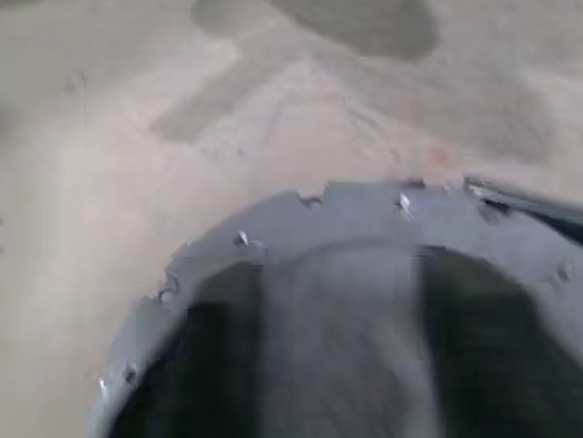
Q1. What is the depth value of the surface at (409, 80)? (Unit: mm) A rough figure will do.
A1. The scene depth at the surface at (409, 80) is 178 mm.

Q2. What's the z-distance of the surface at (272, 88) from the camera? (Unit: mm) A rough figure will do.
A2. The depth of the surface at (272, 88) is 187 mm.

Q3. Distance of the surface at (31, 125) from the lens? (Unit: mm) A rough figure will do.
A3. Looking through the camera, the surface at (31, 125) is about 201 mm away.

Q4. What's the depth to the surface at (569, 214)? (Unit: mm) A rough figure will do.
A4. The distance from the camera to the surface at (569, 214) is 116 mm.

Q5. I want the one farther from the camera, the surface at (339, 29) or the surface at (411, 296).
A5. Comparing how far the surface at (339, 29) and the surface at (411, 296) are from the camera, the farther is the surface at (339, 29).

Q6. Measure the straight-line distance from the surface at (569, 214) to the surface at (149, 419). (Unit: mm) A rough figure will do.
A6. A string stretched from the surface at (569, 214) to the surface at (149, 419) would measure 85 mm.

Q7. Camera-to-surface at (149, 419) range? (Unit: mm) A rough figure will do.
A7. The depth of the surface at (149, 419) is 66 mm.

